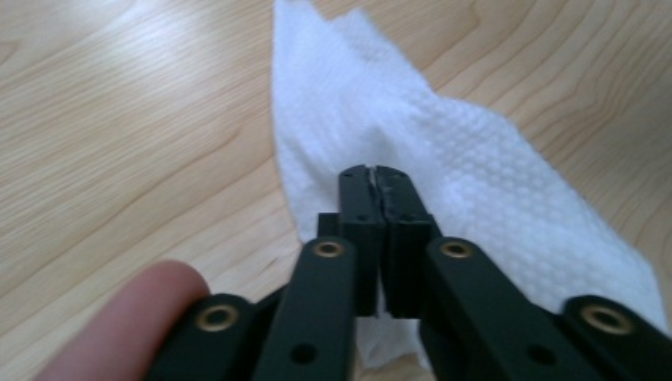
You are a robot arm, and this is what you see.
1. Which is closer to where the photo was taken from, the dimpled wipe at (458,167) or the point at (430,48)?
the dimpled wipe at (458,167)
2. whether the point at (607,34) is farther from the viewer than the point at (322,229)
yes
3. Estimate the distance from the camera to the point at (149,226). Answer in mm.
roughly 109 mm
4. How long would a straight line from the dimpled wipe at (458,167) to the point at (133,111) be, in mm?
roughly 120 mm
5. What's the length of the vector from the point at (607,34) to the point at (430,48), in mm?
roughly 90 mm
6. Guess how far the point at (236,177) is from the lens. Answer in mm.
roughly 119 mm
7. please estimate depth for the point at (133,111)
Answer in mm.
roughly 130 mm
